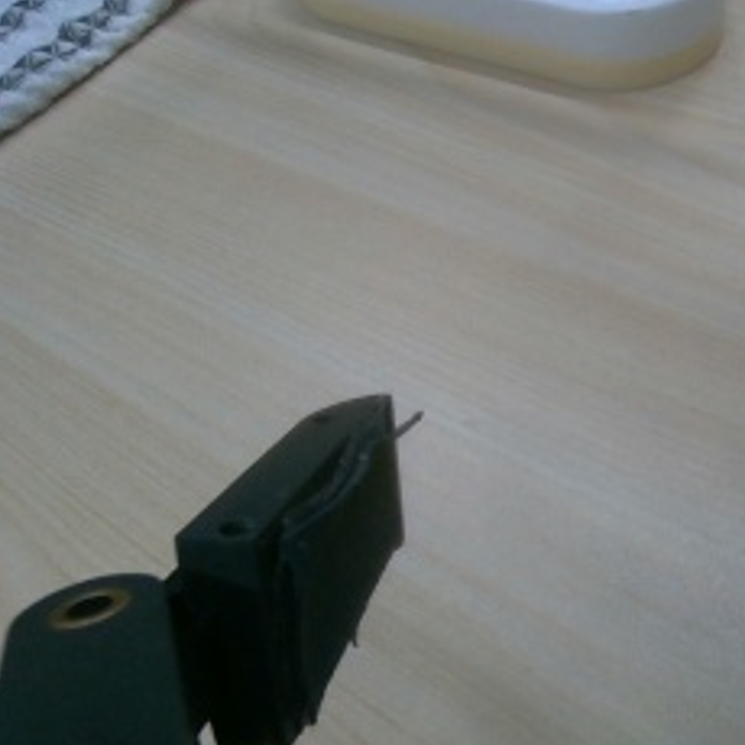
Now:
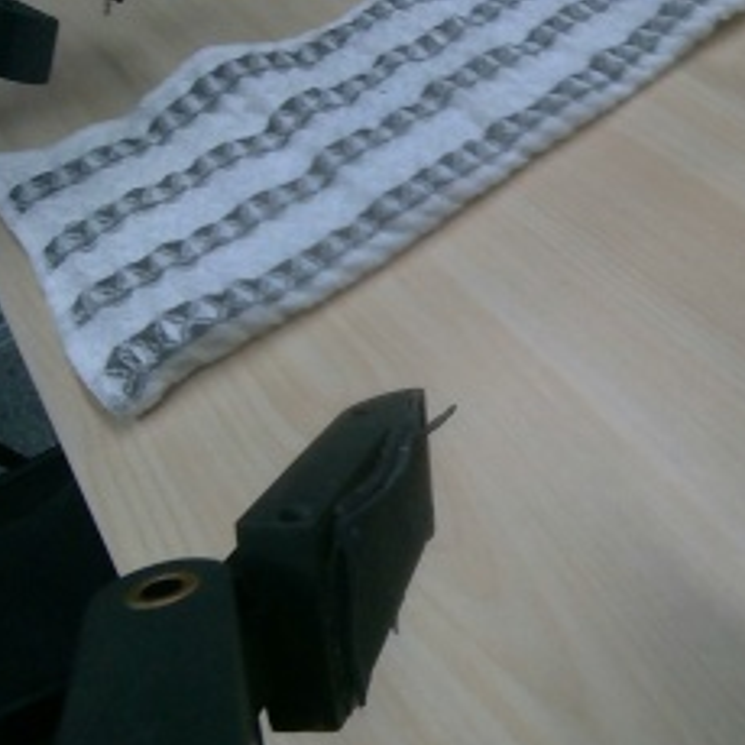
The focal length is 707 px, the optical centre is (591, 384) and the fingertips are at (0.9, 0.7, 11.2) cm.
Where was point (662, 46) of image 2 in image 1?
[134, 6]
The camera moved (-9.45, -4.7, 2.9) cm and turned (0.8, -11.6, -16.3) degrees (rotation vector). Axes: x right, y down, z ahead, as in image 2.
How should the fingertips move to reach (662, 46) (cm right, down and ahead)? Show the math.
In image 1: (134, 6)
Lens distortion: small
With the camera's turn undone = (134, 6) rotated by (-0.8, 11.6, 16.3) degrees = (423, -33)
Disparity in x = 423 - 662 = -239 px
Pixels from centre = 423 - 591 = -168 px
Depth = (focal length * move right - pixels from centre * move ahead) / disparity = (707 * (-9.45) - (-168) * 2.9) / (-239) = (-6681.15 - (-487.2)) / (-239) = -6193.95 / (-239) = 25.9 cm
Right of the camera = (x - centre x) * depth / focal length = (662 - 591) * 25.9 / 707 = 2.6 cm
Down from the camera = (y - centre y) * depth / focal length = (46 - 384) * 25.9 / 707 = -12.4 cm
From the fingertips = (right, down, depth) - fingertips = (2.6, -12.4, 25.9) - (0.9, 0.7, 11.2) = (1.7, -13.1, 14.7) cm
Between the fingers? no
